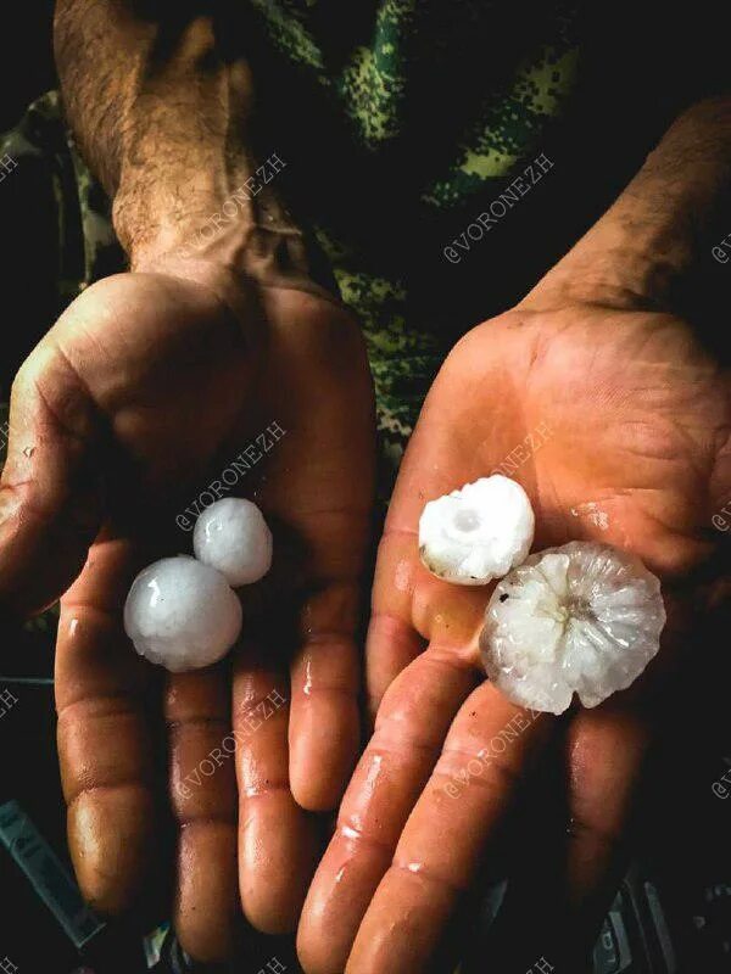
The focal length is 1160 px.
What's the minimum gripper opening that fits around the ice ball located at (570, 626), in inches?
1.9
